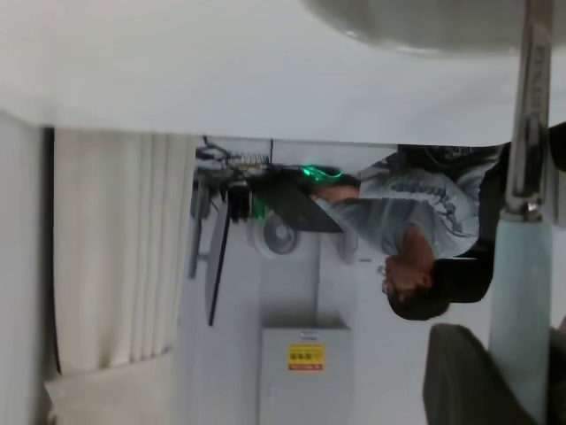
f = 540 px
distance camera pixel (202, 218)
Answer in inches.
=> Around 87.6 in.
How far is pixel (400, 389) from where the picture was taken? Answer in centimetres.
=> Somewhere near 326.4 cm.
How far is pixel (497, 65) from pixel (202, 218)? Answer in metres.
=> approx 1.899 m
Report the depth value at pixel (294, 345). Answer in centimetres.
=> Roughly 319.5 cm from the viewpoint.
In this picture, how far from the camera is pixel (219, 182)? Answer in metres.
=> I'd say 2.117 m.
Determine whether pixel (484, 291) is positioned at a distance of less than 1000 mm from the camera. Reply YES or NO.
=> NO
